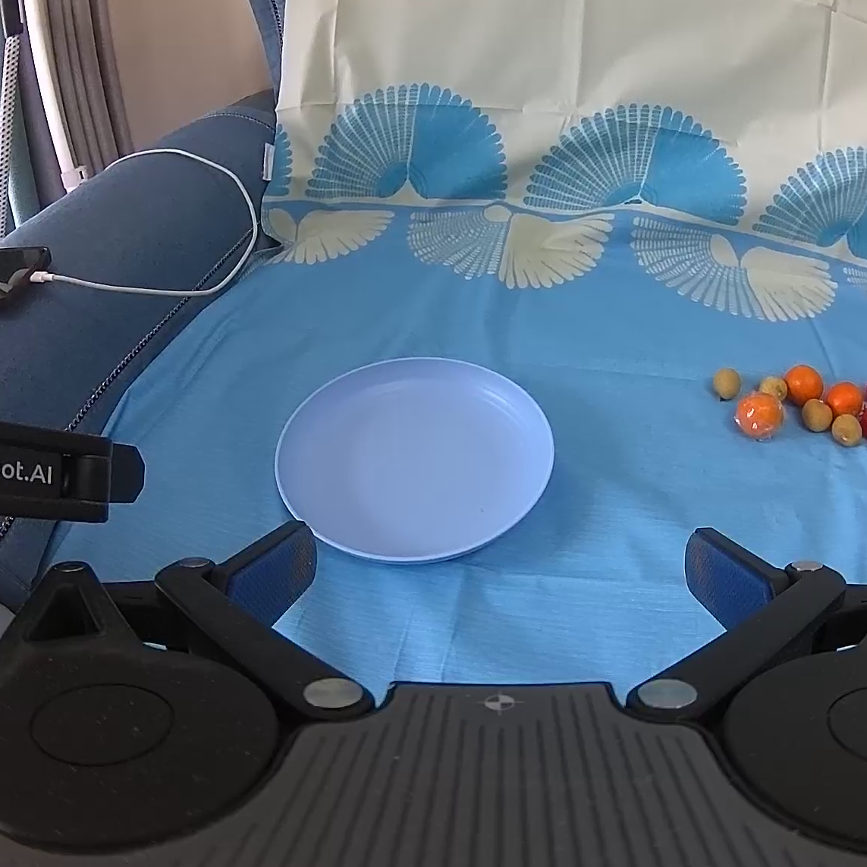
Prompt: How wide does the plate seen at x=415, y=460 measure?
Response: Approximately 192 millimeters.

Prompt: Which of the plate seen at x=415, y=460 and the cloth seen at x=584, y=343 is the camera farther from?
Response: The cloth is the more distant one.

